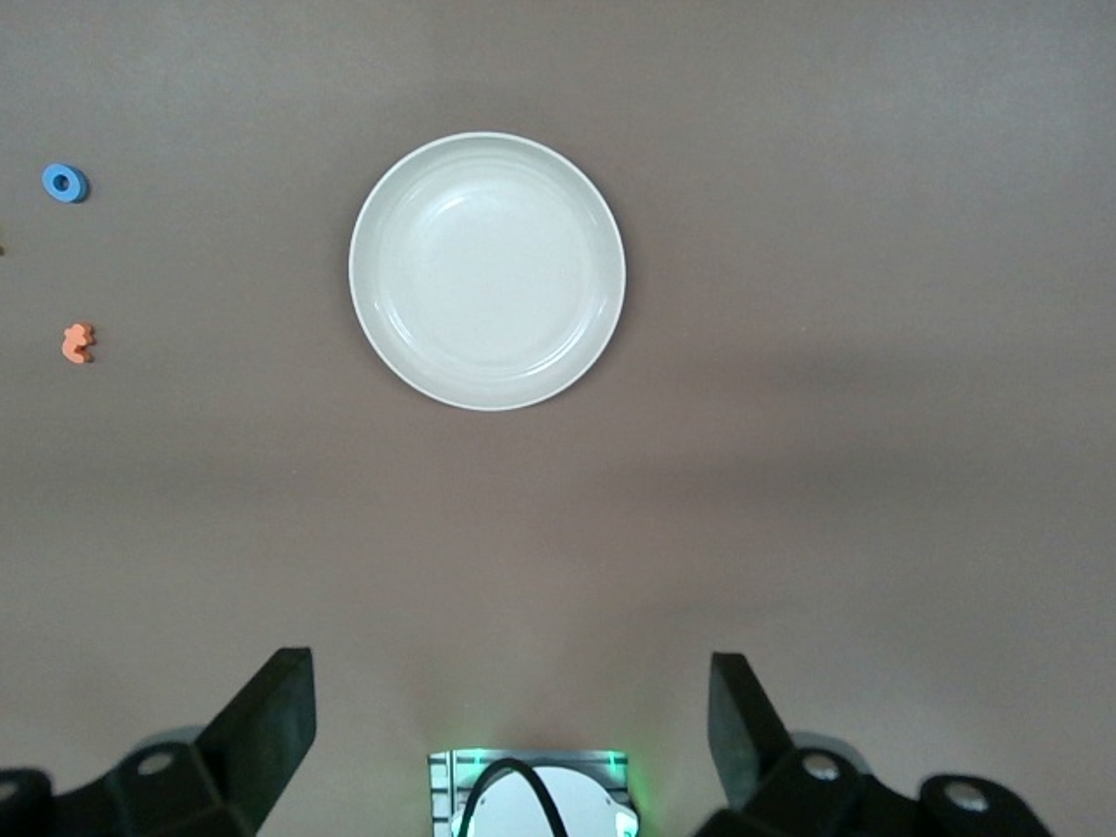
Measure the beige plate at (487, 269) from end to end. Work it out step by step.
Actual span ≈ 19.9 cm
Endpoints: (487, 133), (487, 410)
Apparent span = 410 - 133 = 277 px
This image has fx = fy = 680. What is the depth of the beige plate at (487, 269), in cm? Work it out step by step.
Depth = focal length × actual span / apparent span = 680 × 19.9 / 277 = 48.9 cm
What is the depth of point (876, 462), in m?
0.563
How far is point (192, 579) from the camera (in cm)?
58.6
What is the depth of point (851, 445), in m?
0.558
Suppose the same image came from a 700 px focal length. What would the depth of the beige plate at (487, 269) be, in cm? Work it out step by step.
Depth = focal length × actual span / apparent span = 700 × 19.9 / 277 = 50.3 cm
